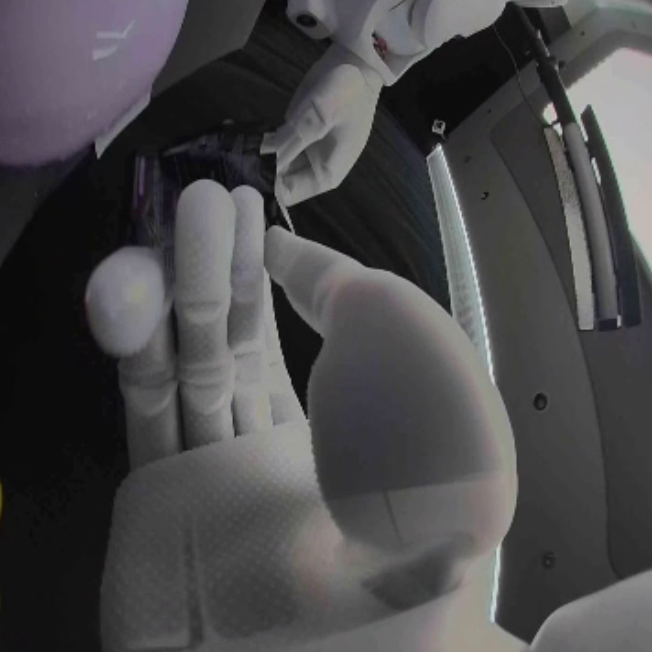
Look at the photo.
What depth would a depth sensor at the camera report for the spot at pixel (292, 359) (centimetres)?
=> 75.0 cm
What depth would a depth sensor at the camera report for the spot at pixel (123, 145) (centimetres)?
=> 51.7 cm
What depth would a depth sensor at the camera report for the spot at pixel (301, 345) (centimetres)?
=> 78.8 cm
What depth would a depth sensor at the camera report for the spot at pixel (292, 354) (centimetres)?
=> 75.9 cm
